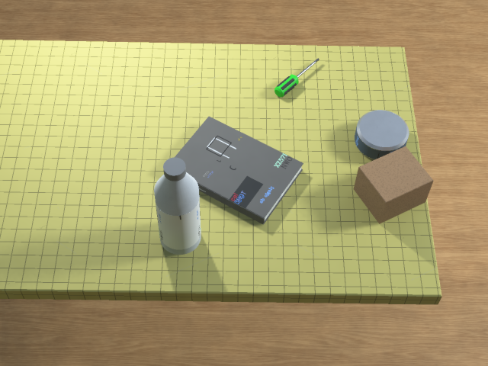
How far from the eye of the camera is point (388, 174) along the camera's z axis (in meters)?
1.22

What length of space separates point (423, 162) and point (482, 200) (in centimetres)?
18.3

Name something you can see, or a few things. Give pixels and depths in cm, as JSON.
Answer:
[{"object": "bottle", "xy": [178, 208], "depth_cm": 109.9}, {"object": "box", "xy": [393, 184], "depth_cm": 120.9}]

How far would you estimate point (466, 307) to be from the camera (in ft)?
6.21

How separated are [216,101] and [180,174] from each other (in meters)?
0.34

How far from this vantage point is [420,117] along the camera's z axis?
87.56 inches

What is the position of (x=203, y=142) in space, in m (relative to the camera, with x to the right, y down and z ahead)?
(-0.065, -0.066, 1.302)

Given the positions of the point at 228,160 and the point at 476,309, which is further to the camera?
the point at 476,309

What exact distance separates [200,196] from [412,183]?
12.92 inches

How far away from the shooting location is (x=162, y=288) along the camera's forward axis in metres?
1.17

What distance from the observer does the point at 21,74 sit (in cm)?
140.2

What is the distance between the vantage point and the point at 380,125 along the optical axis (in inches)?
51.50

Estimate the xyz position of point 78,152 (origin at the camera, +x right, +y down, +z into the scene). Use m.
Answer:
(-0.268, -0.050, 1.308)

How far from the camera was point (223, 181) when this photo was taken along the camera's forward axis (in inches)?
49.55

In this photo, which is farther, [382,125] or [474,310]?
[474,310]

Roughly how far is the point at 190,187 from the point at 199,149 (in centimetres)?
20.5

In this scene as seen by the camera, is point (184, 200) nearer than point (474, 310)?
Yes

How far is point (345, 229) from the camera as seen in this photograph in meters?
1.23
